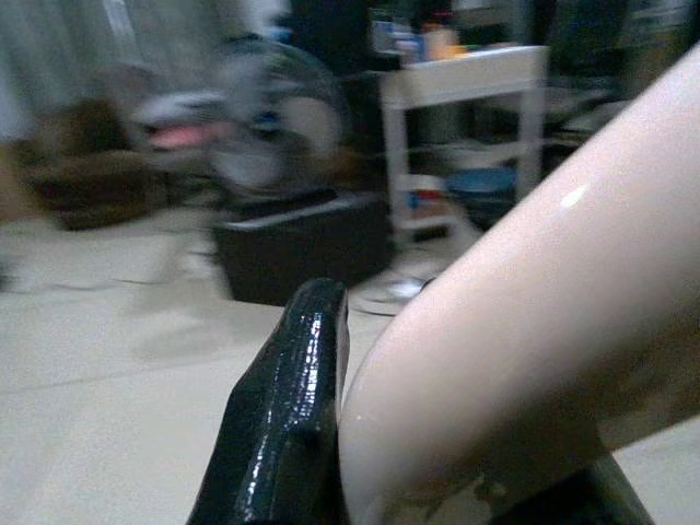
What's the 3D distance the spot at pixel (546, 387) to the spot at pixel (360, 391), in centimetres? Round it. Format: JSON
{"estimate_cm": 3}
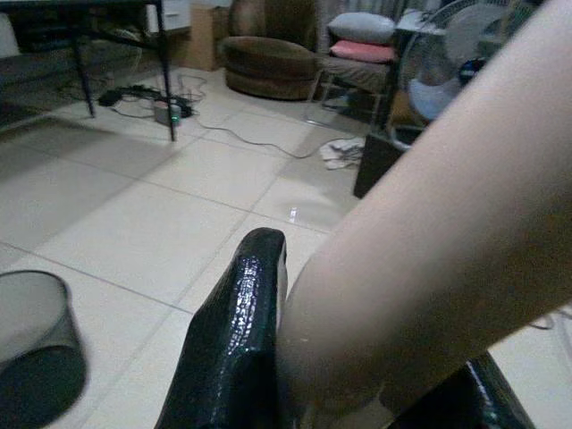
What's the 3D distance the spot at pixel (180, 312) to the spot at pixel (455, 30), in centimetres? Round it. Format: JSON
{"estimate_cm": 124}
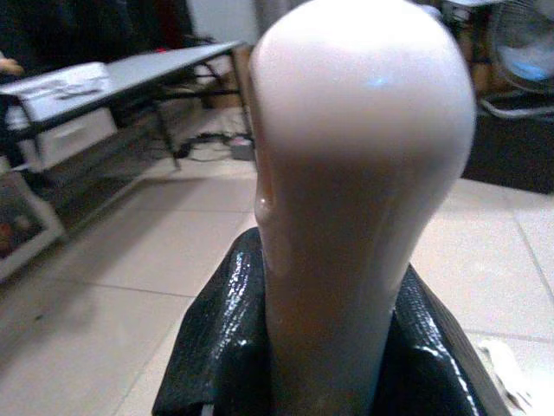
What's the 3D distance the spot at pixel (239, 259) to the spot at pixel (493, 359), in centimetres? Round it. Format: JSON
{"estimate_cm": 102}
